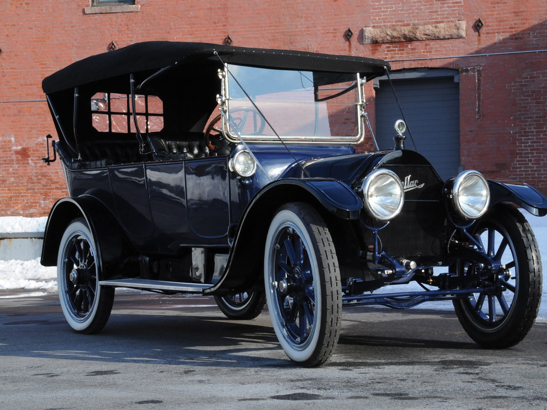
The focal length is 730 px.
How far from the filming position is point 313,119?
5.66m

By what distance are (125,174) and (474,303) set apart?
2856mm

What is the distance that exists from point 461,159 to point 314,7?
4132 mm

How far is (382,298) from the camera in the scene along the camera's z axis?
4188 millimetres

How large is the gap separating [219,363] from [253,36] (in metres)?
11.2

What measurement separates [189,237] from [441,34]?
393 inches

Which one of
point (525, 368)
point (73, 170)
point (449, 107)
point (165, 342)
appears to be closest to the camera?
point (525, 368)

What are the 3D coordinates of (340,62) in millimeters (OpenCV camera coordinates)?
(527, -1115, 5746)

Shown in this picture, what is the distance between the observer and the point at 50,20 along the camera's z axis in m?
15.5

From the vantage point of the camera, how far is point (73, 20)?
1544 cm

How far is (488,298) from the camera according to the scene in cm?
474

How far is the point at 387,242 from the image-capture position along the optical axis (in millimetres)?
4406

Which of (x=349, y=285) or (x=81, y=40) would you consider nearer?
(x=349, y=285)

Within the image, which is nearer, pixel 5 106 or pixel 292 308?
pixel 292 308

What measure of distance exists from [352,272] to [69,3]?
41.7ft

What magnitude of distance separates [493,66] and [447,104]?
3.52 feet

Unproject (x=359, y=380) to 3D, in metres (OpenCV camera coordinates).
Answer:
(0.44, 0.90, 3.76)

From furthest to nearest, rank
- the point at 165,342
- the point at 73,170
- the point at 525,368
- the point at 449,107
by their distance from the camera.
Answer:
1. the point at 449,107
2. the point at 73,170
3. the point at 165,342
4. the point at 525,368

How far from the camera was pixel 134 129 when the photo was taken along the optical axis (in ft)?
23.6

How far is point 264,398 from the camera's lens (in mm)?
3404

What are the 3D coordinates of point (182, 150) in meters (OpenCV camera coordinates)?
(-0.82, -0.49, 6.58)

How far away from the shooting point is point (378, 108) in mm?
14227

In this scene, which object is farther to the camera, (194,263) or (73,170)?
(73,170)
